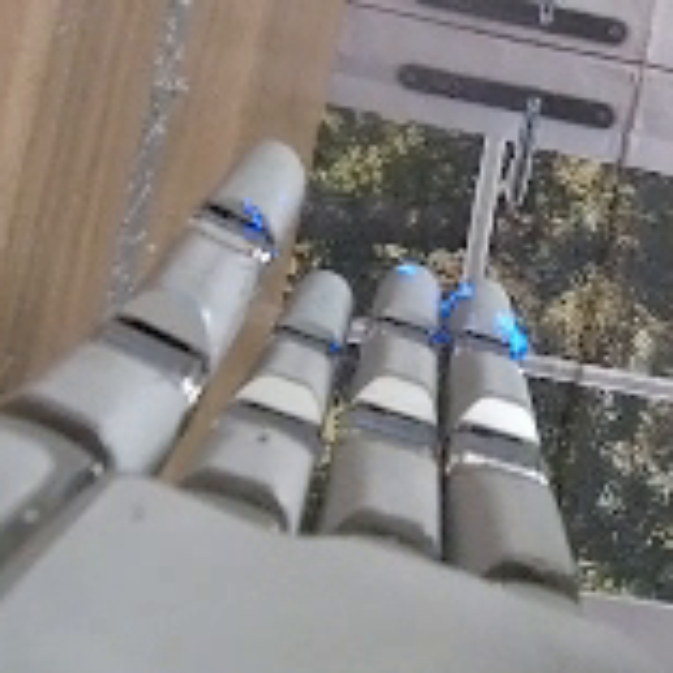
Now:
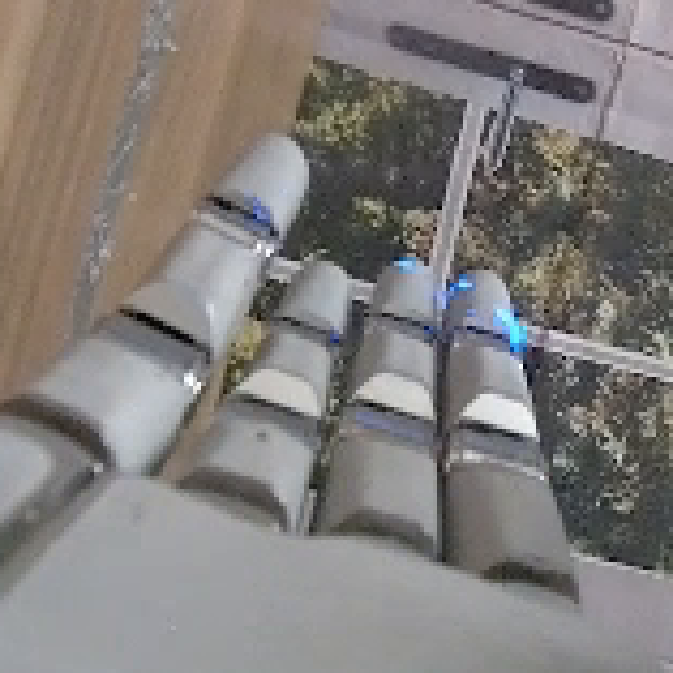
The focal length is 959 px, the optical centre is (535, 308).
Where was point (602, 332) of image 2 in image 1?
[639, 362]
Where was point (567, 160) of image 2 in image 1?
[591, 188]
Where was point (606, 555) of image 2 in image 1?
[661, 595]
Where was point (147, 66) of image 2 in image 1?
[160, 108]
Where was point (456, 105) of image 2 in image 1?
[473, 141]
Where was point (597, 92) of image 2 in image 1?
[617, 116]
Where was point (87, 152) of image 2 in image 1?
[102, 199]
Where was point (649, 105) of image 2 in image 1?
[671, 125]
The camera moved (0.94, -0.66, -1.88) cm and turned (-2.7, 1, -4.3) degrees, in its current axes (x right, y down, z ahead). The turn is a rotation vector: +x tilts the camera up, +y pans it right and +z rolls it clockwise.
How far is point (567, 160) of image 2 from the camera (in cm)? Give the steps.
Same point in image 1: (591, 188)
Lens distortion: small, but non-square pixels can throw off triangulation
Depth by eye: about 56.8 cm
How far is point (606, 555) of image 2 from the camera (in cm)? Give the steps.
Same point in image 1: (661, 595)
Lens distortion: small, but non-square pixels can throw off triangulation
Depth by eye: about 58.7 cm
